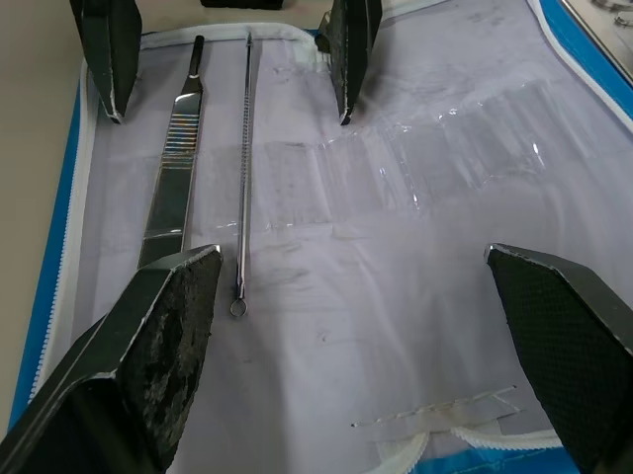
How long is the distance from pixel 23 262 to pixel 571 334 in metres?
0.13

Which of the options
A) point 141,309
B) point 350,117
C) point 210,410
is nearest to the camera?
point 141,309

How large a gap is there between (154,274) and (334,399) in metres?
0.05

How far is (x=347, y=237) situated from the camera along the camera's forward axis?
0.11m

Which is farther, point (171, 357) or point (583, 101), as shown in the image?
point (583, 101)

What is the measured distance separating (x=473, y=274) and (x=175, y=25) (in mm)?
152

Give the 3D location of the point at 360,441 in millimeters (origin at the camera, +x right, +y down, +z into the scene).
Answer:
(10, 47, 86)

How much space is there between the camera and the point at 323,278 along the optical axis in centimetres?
10.5

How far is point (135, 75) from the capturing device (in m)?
0.14

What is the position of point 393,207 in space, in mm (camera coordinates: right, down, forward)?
(23, -8, 118)

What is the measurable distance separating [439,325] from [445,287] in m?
0.01

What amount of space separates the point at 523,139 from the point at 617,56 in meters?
0.08

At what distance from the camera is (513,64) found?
0.453 ft

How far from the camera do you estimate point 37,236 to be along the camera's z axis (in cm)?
11.0

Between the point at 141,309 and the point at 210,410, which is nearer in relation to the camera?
the point at 141,309

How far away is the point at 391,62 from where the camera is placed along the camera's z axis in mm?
143

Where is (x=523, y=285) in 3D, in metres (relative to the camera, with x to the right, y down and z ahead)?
(0.046, 0.012, 0.086)

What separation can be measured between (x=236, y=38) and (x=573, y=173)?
0.13m

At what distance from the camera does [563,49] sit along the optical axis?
0.14m

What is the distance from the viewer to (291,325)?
3.83 inches

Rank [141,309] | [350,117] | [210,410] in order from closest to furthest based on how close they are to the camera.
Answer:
[141,309], [210,410], [350,117]

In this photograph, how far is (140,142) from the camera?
0.12m

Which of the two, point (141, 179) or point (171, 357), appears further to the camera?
point (141, 179)
